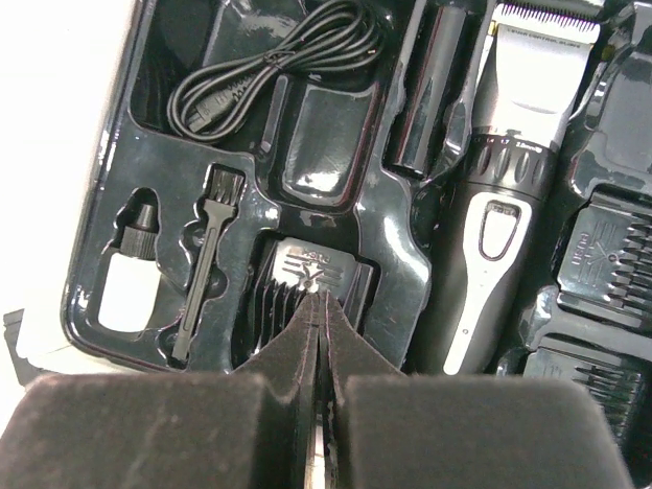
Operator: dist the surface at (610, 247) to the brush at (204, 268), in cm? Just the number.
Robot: 16.2
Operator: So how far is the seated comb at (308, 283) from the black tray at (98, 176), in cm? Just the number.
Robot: 9.5
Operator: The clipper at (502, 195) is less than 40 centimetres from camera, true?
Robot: Yep.
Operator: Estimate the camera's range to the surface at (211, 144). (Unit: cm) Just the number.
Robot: 19.4
